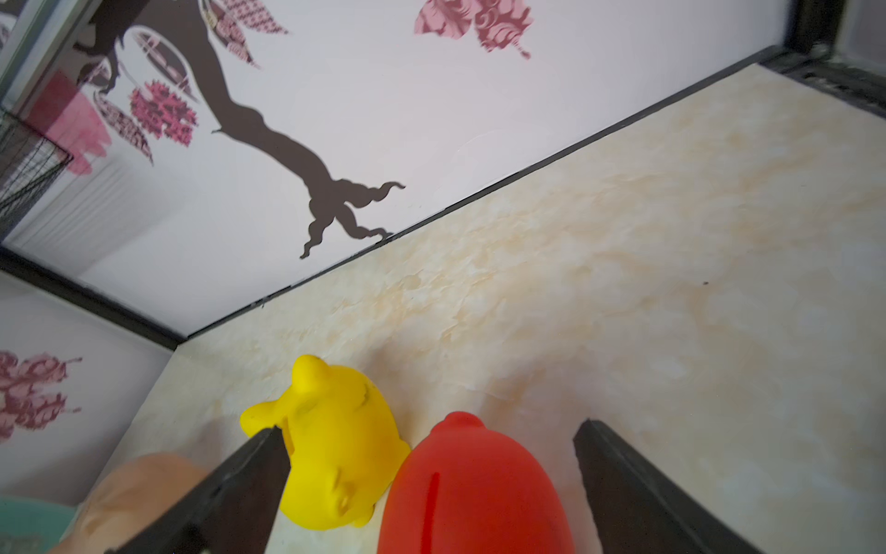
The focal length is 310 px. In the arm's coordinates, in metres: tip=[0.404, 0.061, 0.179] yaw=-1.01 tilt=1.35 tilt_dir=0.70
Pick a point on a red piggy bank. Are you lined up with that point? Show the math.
Red piggy bank: at (474, 484)
Going straight down, the gripper lands at: (523, 508)
Error right in the picture ≈ -0.019 m
Error up in the picture ≈ 0.009 m
Picture right, in the arm's axes = (cos(yaw), sin(yaw)) = (cos(-1.01), sin(-1.01)) = (0.532, -0.847)
Picture up, in the arm's axes = (-sin(yaw), cos(yaw)) = (0.847, 0.532)
Move = error right × picture right + error up × picture up = -0.019 × (0.532, -0.847) + 0.009 × (0.847, 0.532) = (-0.002, 0.021) m
Goal = tip + move = (0.404, 0.061) + (-0.002, 0.021) = (0.402, 0.082) m
Distance to move = √((-0.002)² + 0.021²) = 0.021 m
Lined up (within 0.02 m)? 0.021 ≥ 0.02, so no
